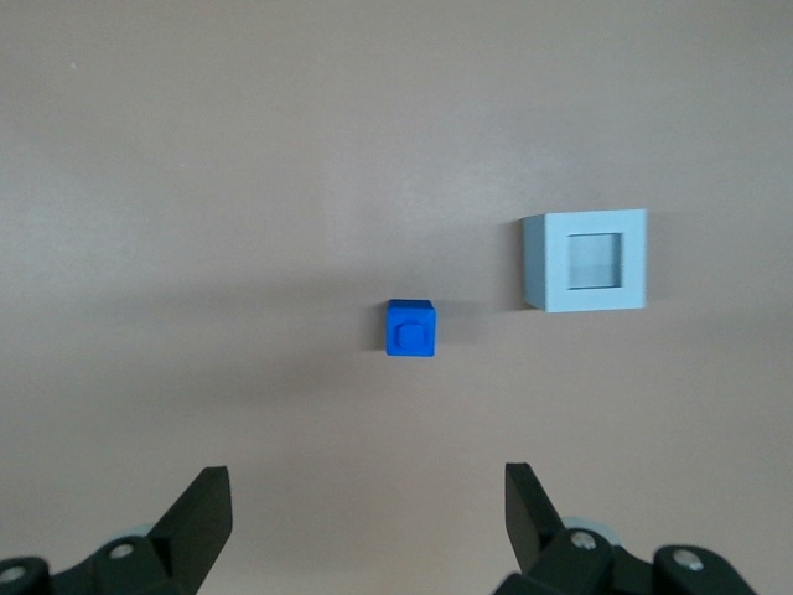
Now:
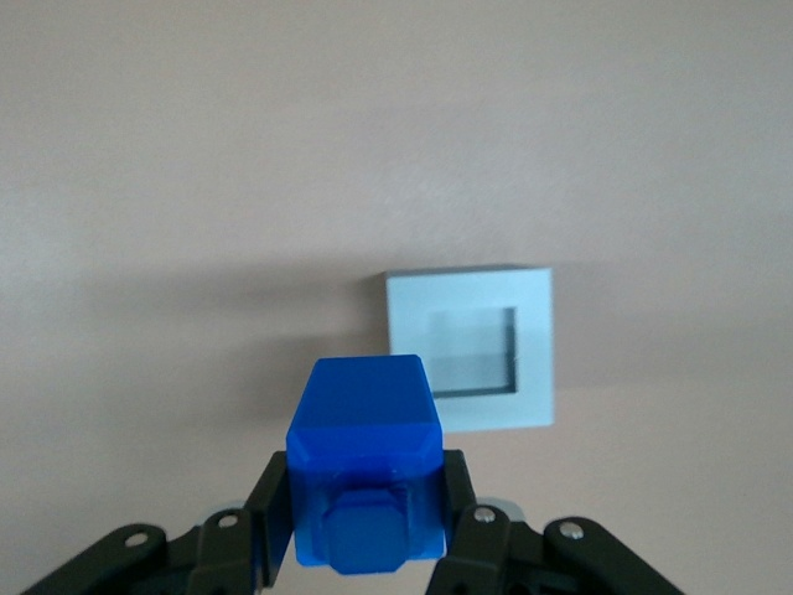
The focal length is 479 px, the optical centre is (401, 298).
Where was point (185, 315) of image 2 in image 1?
[389, 246]
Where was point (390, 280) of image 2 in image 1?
[546, 215]
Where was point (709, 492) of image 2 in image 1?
[744, 379]
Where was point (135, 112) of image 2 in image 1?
[364, 111]
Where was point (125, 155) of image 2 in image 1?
[356, 139]
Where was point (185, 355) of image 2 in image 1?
[388, 272]
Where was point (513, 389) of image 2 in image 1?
[619, 286]
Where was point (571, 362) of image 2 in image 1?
[648, 283]
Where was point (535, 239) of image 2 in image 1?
[625, 197]
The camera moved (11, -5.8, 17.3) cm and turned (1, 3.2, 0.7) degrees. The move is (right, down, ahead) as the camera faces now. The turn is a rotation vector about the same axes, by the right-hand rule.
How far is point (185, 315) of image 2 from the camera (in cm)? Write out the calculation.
In image 1: (389, 246)
Lens distortion: small
Corrected for the turn = (389, 246) rotated by (-1, -3.2, -0.7) degrees = (362, 255)
Shift in x = 362 - 185 = 177 px
Pixels from centre = 362 - 401 = -39 px
Depth = (focal length * move right - pixels from centre * move ahead) / shift = (479 * 11 - (-39) * 17.3) / 177 = (5269 - (-674.7)) / 177 = 5943.7 / 177 = 33.6 cm
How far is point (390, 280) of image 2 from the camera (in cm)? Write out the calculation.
In image 1: (546, 215)
Lens distortion: small
Corrected for the turn = (546, 215) rotated by (-1, -3.2, -0.7) degrees = (516, 223)
Shift in x = 516 - 390 = 126 px
Pixels from centre = 516 - 401 = 115 px
Depth = (focal length * move right - pixels from centre * move ahead) / shift = (479 * 11 - 115 * 17.3) / 126 = (5269 - 1989.5) / 126 = 3279.5 / 126 = 26.0 cm
